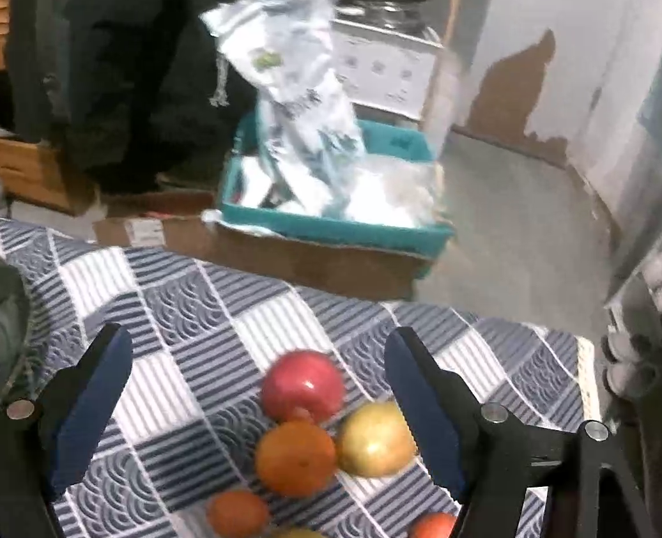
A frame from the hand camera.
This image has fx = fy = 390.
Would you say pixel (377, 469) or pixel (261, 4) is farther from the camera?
pixel (261, 4)
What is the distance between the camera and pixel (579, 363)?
approximately 41.7 centimeters
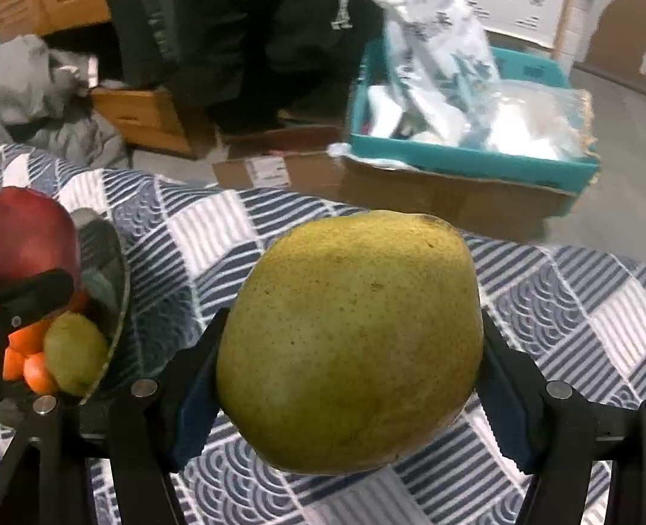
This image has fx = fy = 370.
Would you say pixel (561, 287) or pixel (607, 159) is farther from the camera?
pixel (607, 159)
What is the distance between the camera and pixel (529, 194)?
approximately 44.5 centimeters
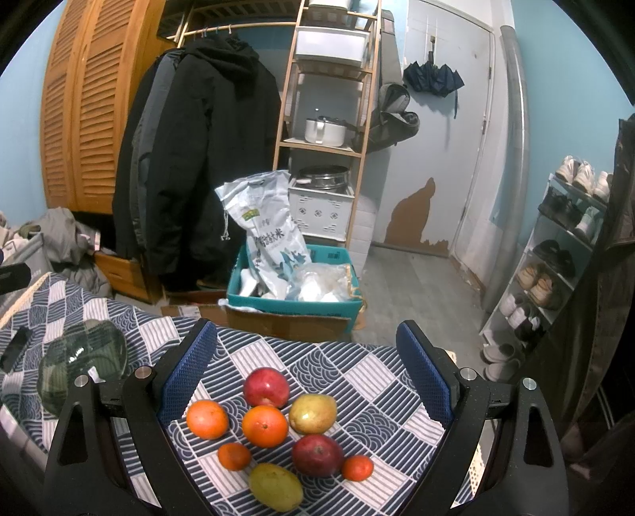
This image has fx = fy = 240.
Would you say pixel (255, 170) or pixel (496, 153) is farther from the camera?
pixel (496, 153)
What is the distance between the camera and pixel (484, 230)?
approximately 138.1 centimeters
